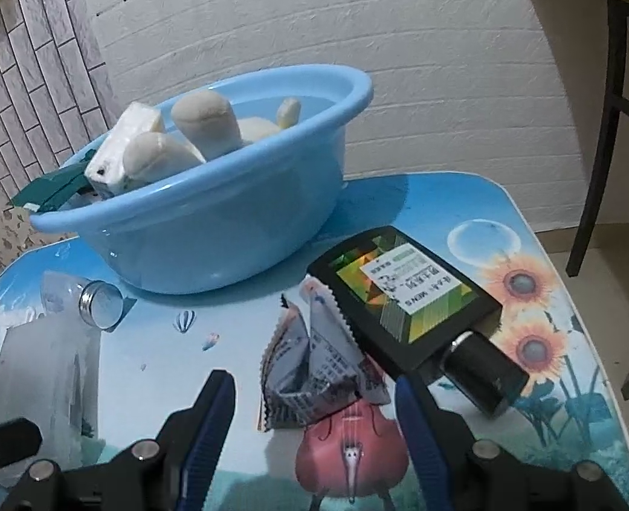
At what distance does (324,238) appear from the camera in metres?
0.25

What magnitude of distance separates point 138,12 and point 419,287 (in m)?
0.78

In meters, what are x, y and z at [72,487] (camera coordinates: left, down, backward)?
(0.056, 0.052, -0.059)

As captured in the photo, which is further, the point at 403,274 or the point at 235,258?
the point at 235,258

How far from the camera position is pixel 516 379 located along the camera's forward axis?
0.393 feet

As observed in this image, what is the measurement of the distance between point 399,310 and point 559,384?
3.32 inches

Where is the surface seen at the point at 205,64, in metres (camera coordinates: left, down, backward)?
(0.224, -0.398, -0.671)

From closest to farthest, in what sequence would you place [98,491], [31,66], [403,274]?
1. [98,491]
2. [403,274]
3. [31,66]

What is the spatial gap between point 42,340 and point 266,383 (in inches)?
5.98

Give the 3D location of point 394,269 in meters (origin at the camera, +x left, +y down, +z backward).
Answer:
(-0.040, 0.007, -0.182)

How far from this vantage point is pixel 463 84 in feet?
2.17

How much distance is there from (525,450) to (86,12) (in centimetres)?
96.0

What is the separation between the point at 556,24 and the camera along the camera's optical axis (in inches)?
20.96

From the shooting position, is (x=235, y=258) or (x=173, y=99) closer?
(x=235, y=258)

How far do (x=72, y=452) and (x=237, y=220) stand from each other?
0.15 m

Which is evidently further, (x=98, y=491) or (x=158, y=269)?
(x=158, y=269)

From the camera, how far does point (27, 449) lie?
10.9cm

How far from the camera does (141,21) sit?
59.7cm

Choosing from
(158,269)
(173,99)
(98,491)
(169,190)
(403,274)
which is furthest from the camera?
(173,99)

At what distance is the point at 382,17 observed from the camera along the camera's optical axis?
593mm

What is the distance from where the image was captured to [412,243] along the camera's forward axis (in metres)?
0.20

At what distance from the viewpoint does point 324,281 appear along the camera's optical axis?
7.34 inches

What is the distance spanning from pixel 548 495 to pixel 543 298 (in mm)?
140
